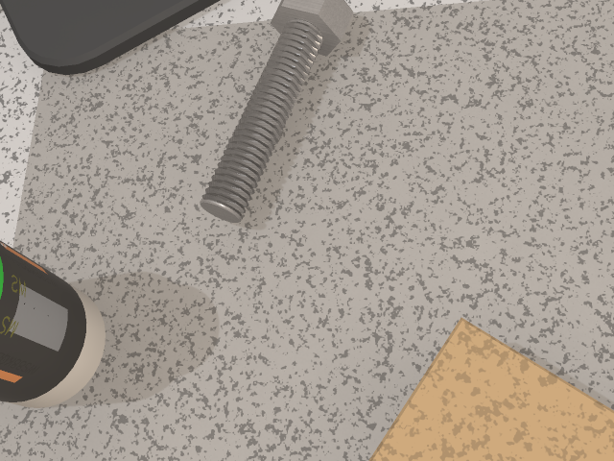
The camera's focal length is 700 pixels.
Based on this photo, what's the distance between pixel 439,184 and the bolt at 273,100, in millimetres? 65
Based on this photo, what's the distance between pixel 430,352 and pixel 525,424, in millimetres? 53
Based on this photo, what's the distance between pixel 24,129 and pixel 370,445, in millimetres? 182
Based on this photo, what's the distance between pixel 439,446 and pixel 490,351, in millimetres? 27
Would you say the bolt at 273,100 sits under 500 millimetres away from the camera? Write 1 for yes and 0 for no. 1
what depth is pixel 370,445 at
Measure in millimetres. 217
